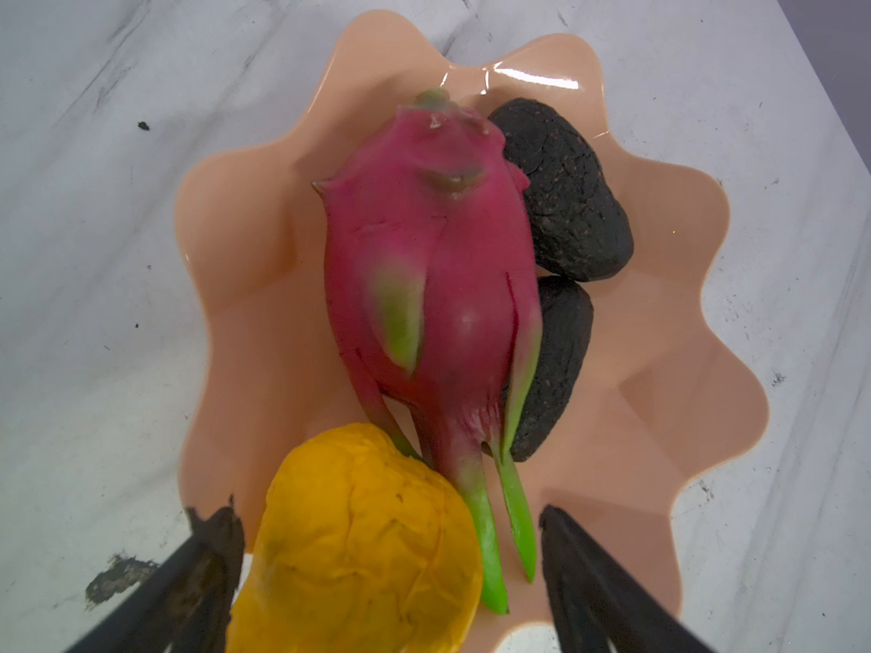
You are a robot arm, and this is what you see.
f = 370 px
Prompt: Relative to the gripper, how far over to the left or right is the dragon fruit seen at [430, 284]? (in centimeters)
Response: 1.0 centimeters to the right

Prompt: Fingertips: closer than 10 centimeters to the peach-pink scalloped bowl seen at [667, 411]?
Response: no

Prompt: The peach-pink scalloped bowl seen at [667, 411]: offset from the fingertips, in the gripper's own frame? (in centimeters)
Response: 13.9 centimeters to the right; 3.6 centimeters down; 8.7 centimeters forward

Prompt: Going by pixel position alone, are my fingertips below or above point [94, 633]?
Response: above

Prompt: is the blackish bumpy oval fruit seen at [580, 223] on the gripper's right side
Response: yes

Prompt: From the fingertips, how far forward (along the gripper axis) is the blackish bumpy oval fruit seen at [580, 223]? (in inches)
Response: approximately 3.8 inches

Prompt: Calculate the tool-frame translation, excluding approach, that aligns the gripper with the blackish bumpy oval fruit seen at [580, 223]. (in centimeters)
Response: 7.9 centimeters to the right; 5.2 centimeters up

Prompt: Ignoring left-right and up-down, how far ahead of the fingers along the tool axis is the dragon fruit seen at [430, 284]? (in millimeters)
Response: approximately 47 millimeters

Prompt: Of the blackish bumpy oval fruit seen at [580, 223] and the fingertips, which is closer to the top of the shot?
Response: the blackish bumpy oval fruit seen at [580, 223]

